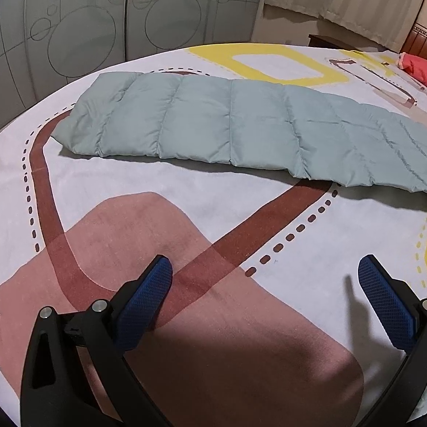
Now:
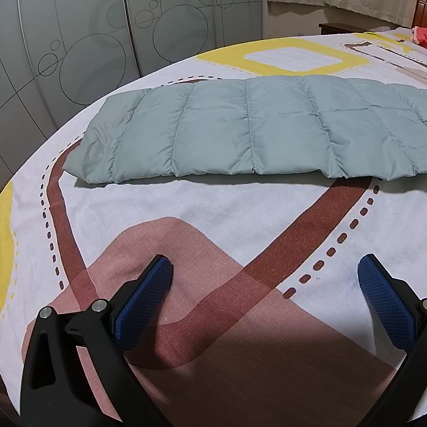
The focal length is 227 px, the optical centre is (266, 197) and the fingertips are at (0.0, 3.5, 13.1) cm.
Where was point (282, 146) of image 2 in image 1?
[257, 144]
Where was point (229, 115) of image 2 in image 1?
[213, 111]
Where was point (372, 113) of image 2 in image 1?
[341, 128]
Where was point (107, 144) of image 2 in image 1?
[96, 119]
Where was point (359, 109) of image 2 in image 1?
[330, 122]
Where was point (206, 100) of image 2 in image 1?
[194, 93]
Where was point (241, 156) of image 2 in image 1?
[221, 148]
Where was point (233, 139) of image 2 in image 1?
[214, 133]
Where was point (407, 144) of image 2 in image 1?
[368, 159]
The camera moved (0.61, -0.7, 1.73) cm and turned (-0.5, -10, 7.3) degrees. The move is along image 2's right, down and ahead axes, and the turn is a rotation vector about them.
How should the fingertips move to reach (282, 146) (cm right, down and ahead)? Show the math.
In image 1: (257, 144)
Lens distortion: small
Corrected for the turn = (257, 144) rotated by (0.5, 10, -7.3) degrees = (290, 141)
Shift in x = 290 - 282 = 8 px, too small to triangulate
Estimated depth ≈ 14.0 cm
Right of the camera = (x - centre x) · depth / focal length = (282 - 266) · 14.0 / 227 = 1.0 cm
Down from the camera = (y - centre y) · depth / focal length = (146 - 197) · 14.0 / 227 = -3.1 cm
Offset = (right, down, depth) - fingertips = (1.0, -3.1, 14.0) - (0.0, 3.5, 13.1) = (1.0, -6.6, 0.9) cm
Between the fingers? no
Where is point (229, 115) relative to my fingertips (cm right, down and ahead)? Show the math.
In image 1: (213, 111)
Lens distortion: too large to triangulate
Estimated depth ≈ 16.3 cm
Right of the camera ≈ -2.8 cm
Down from the camera ≈ -6.2 cm
Offset = (right, down, depth) - fingertips = (-2.8, -6.2, 16.3) - (0.0, 3.5, 13.1) = (-2.8, -9.7, 3.2) cm
Between the fingers? no
